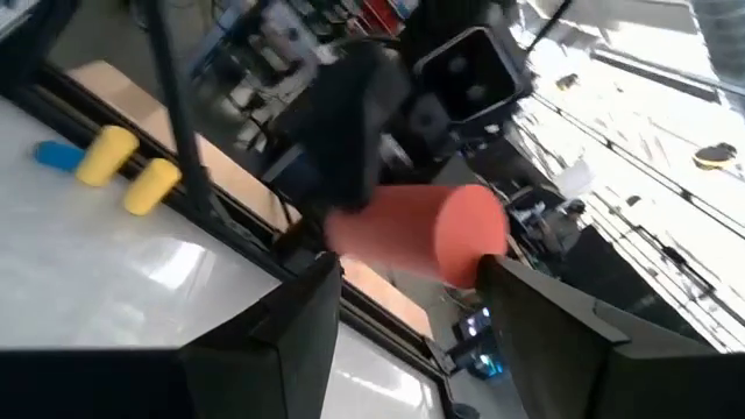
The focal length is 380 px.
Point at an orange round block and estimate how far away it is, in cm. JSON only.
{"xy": [427, 227], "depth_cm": 10.1}
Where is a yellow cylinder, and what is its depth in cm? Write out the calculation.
Location: (114, 144)
Endpoints: (84, 182), (126, 129)
Apparent size = sqrt((126 - 84)^2 + (182 - 129)^2) = 68 px
True size: about 6.7 cm
Distance from the camera = focal length * true size / apparent size = 380 * 6.7 / 68 = 37.4 cm
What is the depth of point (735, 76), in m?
2.464
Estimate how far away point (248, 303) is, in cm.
43.9
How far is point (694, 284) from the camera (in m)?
2.850
